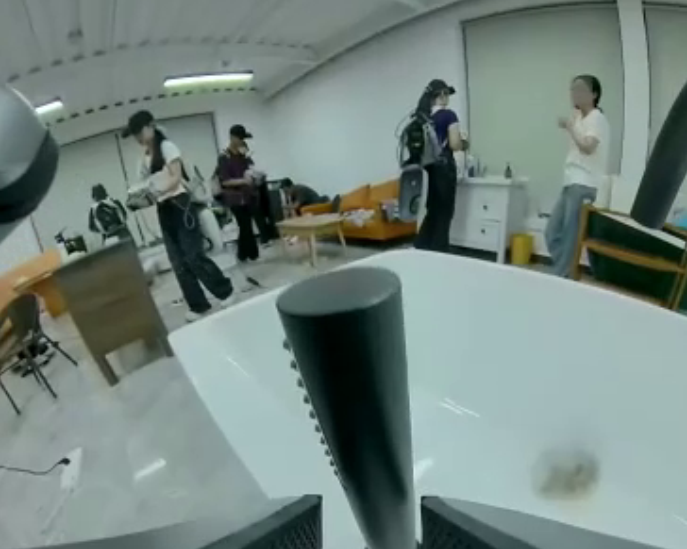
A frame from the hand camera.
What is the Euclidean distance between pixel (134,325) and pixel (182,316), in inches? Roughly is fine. 32 inches
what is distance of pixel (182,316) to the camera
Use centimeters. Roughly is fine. 224 centimeters
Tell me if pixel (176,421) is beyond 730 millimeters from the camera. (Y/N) Y
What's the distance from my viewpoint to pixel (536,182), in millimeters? 2442 millimeters
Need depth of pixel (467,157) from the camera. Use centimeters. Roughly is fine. 271 centimeters
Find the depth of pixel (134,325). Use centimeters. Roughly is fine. 145 centimeters
